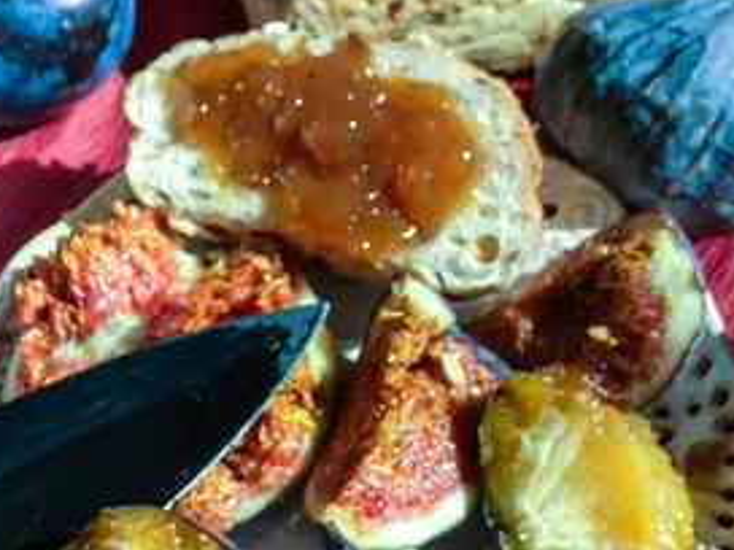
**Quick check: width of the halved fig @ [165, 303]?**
The halved fig @ [165, 303] measures 5 cm across.

